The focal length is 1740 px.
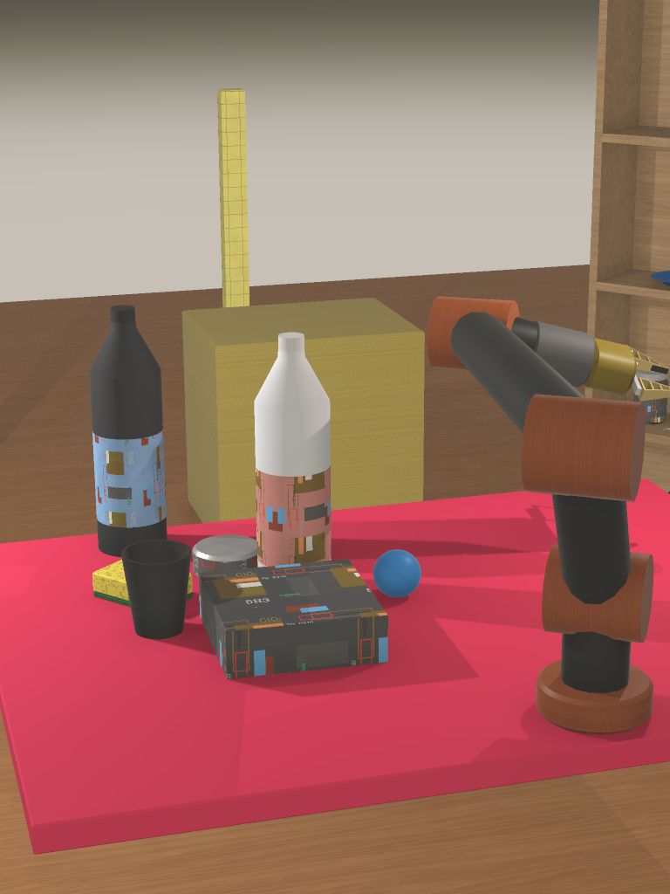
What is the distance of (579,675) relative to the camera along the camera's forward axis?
1.722m

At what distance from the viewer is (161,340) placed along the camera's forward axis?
5869mm

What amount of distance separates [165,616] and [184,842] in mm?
896

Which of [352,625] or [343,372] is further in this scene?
[343,372]

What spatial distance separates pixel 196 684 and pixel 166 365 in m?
3.783

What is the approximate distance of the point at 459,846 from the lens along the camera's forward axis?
2.698 m

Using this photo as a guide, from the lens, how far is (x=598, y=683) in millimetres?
1717

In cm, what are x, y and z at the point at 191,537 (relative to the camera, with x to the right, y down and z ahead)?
(-18.6, 11.7, 225.5)

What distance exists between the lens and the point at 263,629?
183.1 centimetres

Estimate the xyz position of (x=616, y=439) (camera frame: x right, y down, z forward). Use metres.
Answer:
(0.245, -0.006, 1.511)

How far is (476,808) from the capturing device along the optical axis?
9.221 feet

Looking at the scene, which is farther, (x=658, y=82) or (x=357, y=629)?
(x=658, y=82)

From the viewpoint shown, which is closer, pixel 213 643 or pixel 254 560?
pixel 213 643

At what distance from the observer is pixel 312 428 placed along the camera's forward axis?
1.988 m

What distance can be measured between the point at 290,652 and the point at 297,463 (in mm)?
248

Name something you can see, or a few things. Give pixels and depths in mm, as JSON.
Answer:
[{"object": "ball", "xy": [397, 573], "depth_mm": 2022}, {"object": "bottle", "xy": [127, 437], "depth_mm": 2140}]

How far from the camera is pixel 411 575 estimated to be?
2.027 m

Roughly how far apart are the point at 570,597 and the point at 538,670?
0.625 ft
